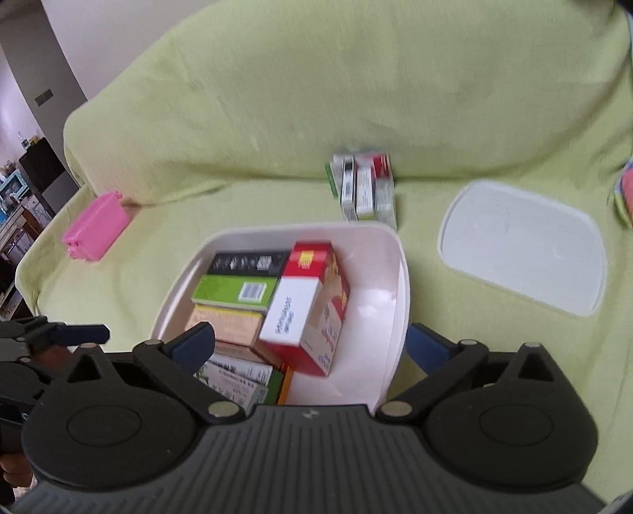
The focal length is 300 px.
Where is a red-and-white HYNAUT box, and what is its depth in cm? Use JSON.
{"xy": [306, 311], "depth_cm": 28.5}
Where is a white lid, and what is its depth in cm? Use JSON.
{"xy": [513, 238], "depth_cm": 37.7}
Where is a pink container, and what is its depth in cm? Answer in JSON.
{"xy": [97, 227], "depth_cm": 76.9}
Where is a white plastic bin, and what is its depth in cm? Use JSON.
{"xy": [370, 252], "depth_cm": 34.8}
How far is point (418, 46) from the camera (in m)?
0.352
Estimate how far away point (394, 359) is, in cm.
21.6
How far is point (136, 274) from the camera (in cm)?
64.6
